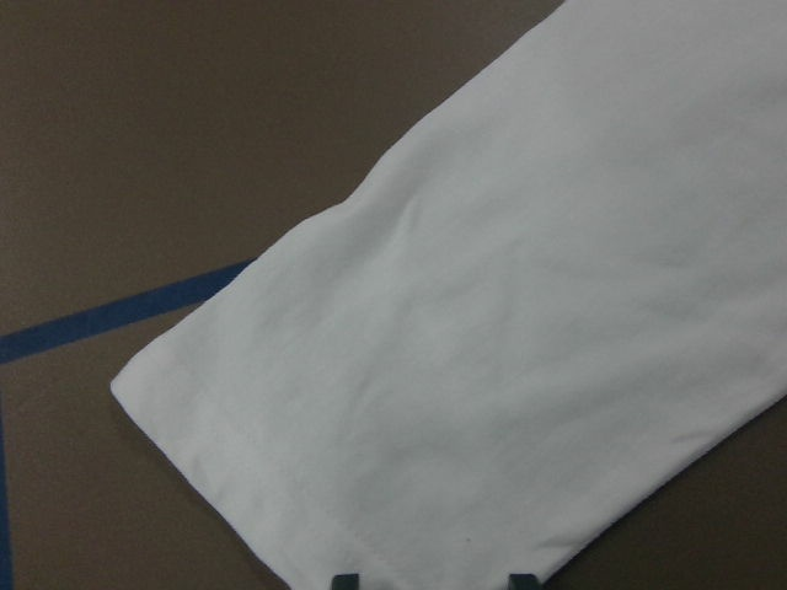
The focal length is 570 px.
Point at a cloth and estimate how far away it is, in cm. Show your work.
Position in the image: (474, 359)
Opposite edges: (400, 139), (674, 474)
Size in the image = sqrt((674 - 400)^2 + (474 - 139)^2) = 433 px
Actual size ≈ 14.2 cm
Distance from the camera = focal length * actual size / size in the image = 570 * 14.2 / 433 = 18.7 cm
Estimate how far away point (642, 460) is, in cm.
16.6
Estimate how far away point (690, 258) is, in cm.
18.8
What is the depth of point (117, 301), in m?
0.19
